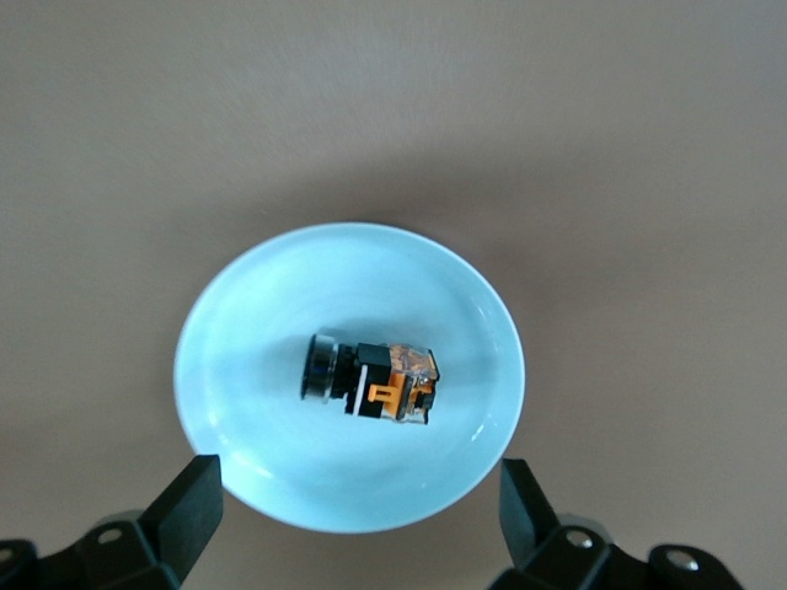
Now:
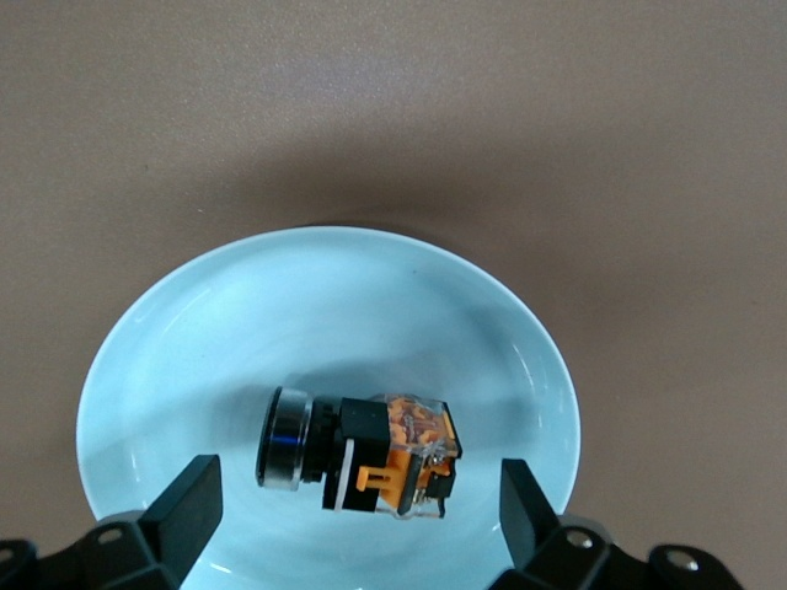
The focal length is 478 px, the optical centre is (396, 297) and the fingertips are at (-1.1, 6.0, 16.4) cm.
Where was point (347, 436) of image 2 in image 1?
[362, 363]
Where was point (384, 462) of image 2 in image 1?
[387, 382]
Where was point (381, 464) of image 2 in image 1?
[385, 383]
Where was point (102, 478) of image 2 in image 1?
[190, 399]
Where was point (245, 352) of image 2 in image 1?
[290, 310]
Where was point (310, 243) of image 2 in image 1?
[338, 234]
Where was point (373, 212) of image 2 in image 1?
[382, 213]
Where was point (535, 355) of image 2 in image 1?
[495, 321]
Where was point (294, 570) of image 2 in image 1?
[320, 474]
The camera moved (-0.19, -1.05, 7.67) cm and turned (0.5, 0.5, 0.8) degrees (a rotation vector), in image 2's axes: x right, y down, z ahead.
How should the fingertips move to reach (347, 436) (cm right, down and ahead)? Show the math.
In image 1: (362, 363)
Lens distortion: small
Corrected for the turn = (362, 363) rotated by (-0.5, -0.5, -0.8) degrees = (359, 368)
Parallax in y = 368 - 436 = -68 px
Pixels from centre = 368 - 297 = 71 px
Depth = (focal length * move down - pixels from centre * move ahead) / parallax = (478 * (-1.05) - 71 * 7.67) / (-68) = (-501.9 - 544.57) / (-68) = -1046.47 / (-68) = 15.4 cm
Right of the camera = (x - centre x) * depth / focal length = (347 - 396) * 15.4 / 478 = -1.6 cm
Down from the camera = (y - centre y) * depth / focal length = (436 - 297) * 15.4 / 478 = 4.5 cm
From the fingertips = (right, down, depth) - fingertips = (-1.6, 4.5, 15.4) - (-1.1, 6.0, 16.4) = (-0.5, -1.5, -1.0) cm
Between the fingers? maybe
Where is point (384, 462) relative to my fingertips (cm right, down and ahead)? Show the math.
In image 1: (387, 382)
Lens distortion: small
Corrected for the turn = (387, 382) rotated by (-0.5, -0.5, -0.8) degrees = (384, 386)
Parallax in y = 386 - 462 = -76 px
Pixels from centre = 386 - 297 = 89 px
Depth = (focal length * move down - pixels from centre * move ahead) / parallax = (478 * (-1.05) - 89 * 7.67) / (-76) = (-501.9 - 682.63) / (-76) = -1184.53 / (-76) = 15.6 cm
Right of the camera = (x - centre x) * depth / focal length = (384 - 396) * 15.6 / 478 = -0.4 cm
Down from the camera = (y - centre y) * depth / focal length = (462 - 297) * 15.6 / 478 = 5.4 cm
From the fingertips = (right, down, depth) - fingertips = (-0.4, 5.4, 15.6) - (-1.1, 6.0, 16.4) = (0.7, -0.6, -0.8) cm
Between the fingers? yes
